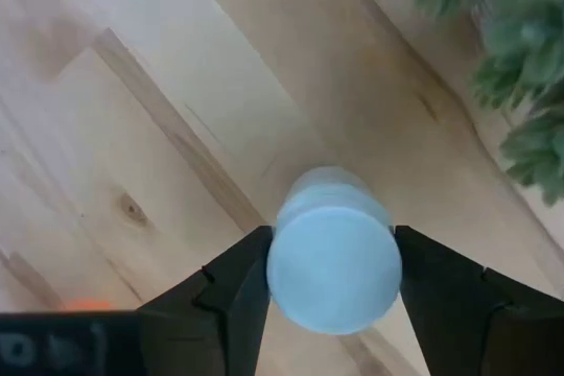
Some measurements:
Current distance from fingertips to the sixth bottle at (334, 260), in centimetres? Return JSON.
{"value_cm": 1.6}

